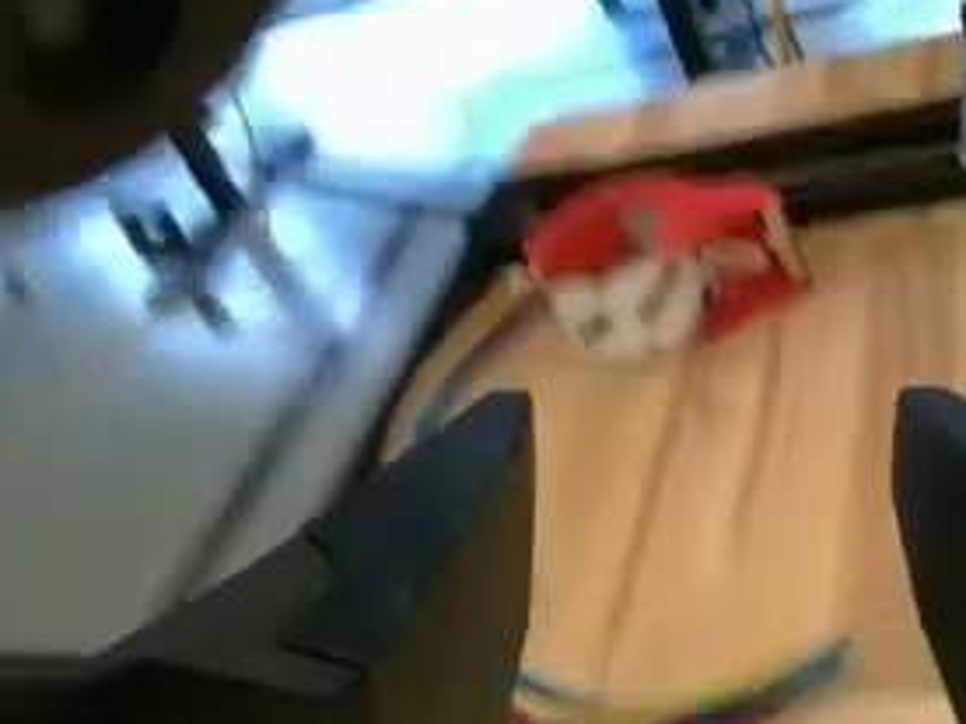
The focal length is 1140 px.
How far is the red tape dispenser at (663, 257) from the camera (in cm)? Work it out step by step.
Physical size ≈ 12.1 cm
Opposite edges: (546, 297), (782, 218)
Size in the image = √((782 − 546)² + (297 − 218)²) = 249 px
Depth = focal length × physical size / size in the image = 1140 × 12.1 / 249 = 55.4 cm
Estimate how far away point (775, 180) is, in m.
0.635
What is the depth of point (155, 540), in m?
2.091
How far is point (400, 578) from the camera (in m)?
0.068
